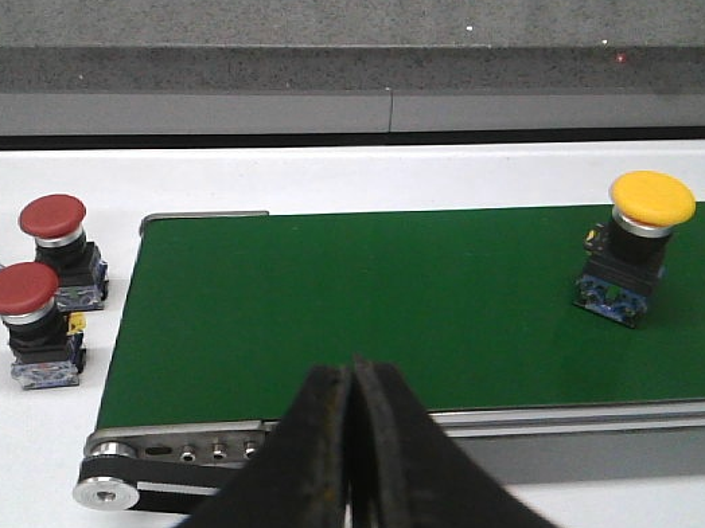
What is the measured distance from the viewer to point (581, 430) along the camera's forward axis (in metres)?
0.324

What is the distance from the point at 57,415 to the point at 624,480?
31.9cm

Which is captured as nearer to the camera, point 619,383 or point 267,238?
point 619,383

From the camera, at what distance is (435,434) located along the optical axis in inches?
3.58

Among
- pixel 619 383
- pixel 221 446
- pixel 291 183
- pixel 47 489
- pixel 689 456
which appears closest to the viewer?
pixel 221 446

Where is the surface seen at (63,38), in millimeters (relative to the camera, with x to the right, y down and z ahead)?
(-227, -178, 520)

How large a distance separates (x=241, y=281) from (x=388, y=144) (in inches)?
10.78

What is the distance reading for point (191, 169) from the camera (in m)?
0.560

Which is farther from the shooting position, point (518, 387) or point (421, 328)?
point (421, 328)

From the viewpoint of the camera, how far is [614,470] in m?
0.367

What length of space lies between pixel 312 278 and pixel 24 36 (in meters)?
0.334

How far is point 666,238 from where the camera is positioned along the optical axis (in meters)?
0.331

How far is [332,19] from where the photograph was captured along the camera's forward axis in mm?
558

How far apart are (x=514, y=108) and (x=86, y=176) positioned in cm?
37.1

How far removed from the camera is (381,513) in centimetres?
7.8

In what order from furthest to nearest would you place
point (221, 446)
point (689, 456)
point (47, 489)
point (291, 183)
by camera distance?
point (291, 183), point (689, 456), point (47, 489), point (221, 446)

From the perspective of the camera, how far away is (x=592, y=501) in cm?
35.4

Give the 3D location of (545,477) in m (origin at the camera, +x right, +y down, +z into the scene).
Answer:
(0.105, 0.116, 0.364)

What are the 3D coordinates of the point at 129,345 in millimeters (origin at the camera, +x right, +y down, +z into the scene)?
(-113, 42, 335)

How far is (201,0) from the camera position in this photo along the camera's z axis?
579 millimetres

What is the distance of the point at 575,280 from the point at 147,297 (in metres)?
0.239

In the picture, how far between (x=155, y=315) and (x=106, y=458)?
86 millimetres

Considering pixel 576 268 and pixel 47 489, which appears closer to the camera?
pixel 47 489
